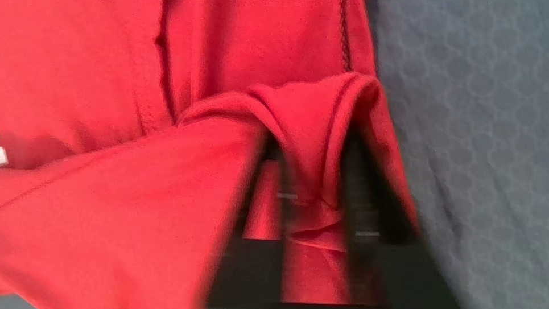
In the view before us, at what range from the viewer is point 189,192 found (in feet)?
0.49

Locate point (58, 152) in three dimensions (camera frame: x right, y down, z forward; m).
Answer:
(-0.107, -0.001, 0.183)

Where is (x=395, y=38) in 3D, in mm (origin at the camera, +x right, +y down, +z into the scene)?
(41, -40, 124)

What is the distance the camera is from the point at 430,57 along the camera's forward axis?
0.12 metres

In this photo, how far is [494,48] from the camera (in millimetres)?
113

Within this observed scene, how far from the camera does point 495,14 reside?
110mm

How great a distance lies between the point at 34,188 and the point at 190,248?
0.09 m

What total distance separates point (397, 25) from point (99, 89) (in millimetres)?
126

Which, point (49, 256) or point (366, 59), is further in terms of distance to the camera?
point (49, 256)

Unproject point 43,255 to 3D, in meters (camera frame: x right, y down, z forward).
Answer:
(-0.111, 0.048, 0.180)

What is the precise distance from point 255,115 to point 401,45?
56 millimetres

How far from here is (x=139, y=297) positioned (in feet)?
0.56

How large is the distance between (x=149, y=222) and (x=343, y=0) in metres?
0.12

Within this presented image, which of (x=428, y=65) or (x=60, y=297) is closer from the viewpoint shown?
(x=428, y=65)

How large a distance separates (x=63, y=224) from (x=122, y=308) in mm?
48

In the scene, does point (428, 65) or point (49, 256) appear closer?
point (428, 65)

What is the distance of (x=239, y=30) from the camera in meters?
0.13

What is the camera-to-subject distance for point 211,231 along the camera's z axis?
5.84 inches

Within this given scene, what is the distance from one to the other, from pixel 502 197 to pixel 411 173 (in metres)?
0.03

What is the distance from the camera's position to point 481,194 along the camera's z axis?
0.13m

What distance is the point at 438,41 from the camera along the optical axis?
0.12 meters
